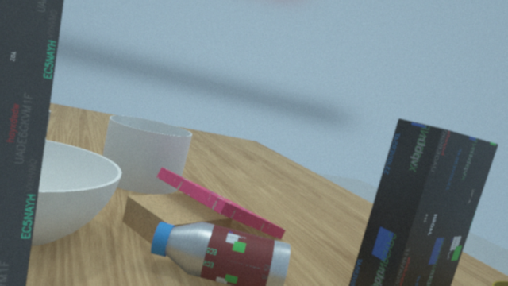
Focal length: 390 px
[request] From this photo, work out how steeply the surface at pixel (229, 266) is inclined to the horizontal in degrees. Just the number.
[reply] 86
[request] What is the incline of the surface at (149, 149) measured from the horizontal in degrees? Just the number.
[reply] 89
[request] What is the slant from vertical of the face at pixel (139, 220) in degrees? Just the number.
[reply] 0
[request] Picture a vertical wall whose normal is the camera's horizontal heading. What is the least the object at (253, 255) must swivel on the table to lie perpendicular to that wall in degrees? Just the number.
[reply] 89
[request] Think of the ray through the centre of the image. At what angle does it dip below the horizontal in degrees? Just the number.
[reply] 7
